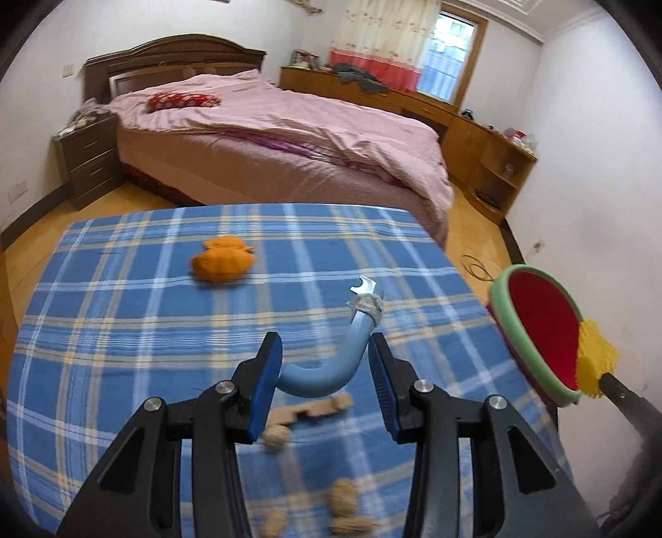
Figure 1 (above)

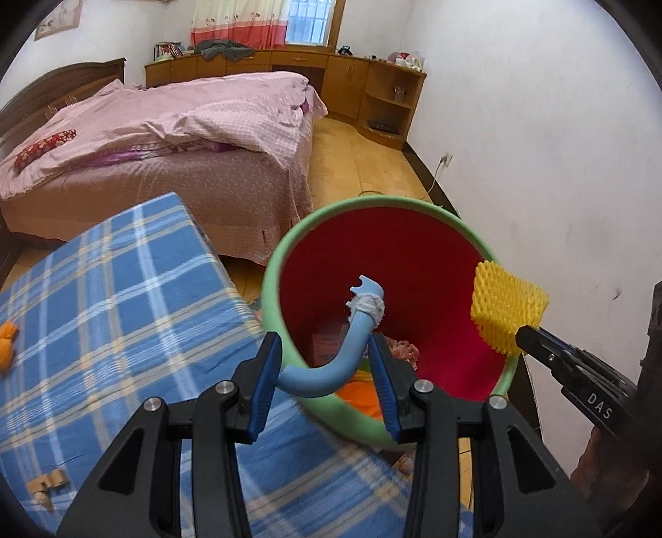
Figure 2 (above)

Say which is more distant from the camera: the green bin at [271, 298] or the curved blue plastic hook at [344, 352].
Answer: green bin
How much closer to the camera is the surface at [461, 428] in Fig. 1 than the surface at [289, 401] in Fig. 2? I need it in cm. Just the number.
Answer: 8.6
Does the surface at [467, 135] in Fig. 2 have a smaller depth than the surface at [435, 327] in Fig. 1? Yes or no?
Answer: no
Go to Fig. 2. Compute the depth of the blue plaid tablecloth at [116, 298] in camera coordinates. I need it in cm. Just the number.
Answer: 17.1
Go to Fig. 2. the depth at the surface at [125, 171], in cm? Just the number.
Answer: 54.6
